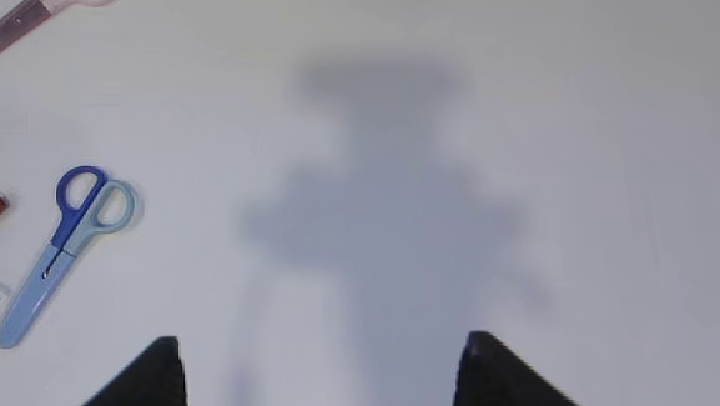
How far left or right should I steer the arm to line up with the blue scissors in m? No need to be exact.
Answer:
left 0.14 m
Give the along-axis distance from the fingertip plane to the blue scissors. Report lengths in m. No need to be exact.
Answer:
about 0.25 m
